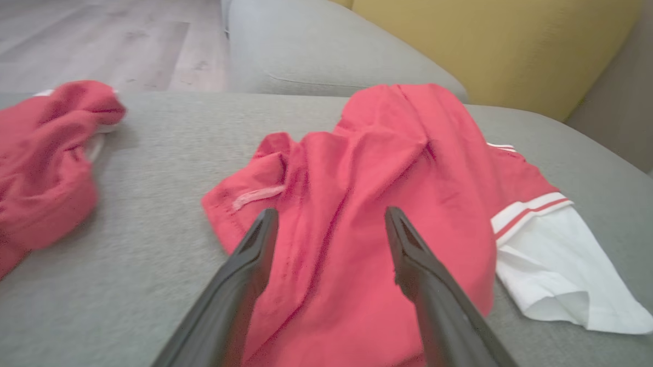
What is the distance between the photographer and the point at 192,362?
0.175 ft

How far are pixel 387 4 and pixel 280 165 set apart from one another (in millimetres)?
1216

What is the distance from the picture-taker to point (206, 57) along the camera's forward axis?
4.725 ft

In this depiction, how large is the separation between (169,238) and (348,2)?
65.24 inches

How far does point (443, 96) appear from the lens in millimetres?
294

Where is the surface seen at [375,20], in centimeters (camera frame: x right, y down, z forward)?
(21.8, -71.8, 119.2)

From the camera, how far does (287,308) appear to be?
5.03 inches

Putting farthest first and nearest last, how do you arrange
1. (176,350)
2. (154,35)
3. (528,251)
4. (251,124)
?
(154,35), (251,124), (528,251), (176,350)

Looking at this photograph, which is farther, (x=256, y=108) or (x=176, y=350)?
(x=256, y=108)

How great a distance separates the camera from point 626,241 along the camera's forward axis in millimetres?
242

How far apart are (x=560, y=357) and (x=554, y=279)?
4.7cm

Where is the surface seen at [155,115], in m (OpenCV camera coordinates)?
(-0.165, -0.066, 0.261)

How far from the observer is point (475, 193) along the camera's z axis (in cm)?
18.7

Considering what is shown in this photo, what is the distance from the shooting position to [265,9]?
87.2 cm

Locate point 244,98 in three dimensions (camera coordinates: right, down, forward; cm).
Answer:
(-9.8, -10.1, 32.5)

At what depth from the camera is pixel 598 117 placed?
2.297ft

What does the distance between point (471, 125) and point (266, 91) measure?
38.9 centimetres

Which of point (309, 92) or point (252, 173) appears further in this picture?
point (309, 92)

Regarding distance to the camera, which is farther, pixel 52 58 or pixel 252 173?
pixel 52 58

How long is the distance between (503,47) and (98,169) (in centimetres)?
81.5

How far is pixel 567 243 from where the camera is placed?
0.695 feet

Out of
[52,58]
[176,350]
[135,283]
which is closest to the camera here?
[176,350]

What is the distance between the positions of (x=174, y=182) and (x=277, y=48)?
495mm
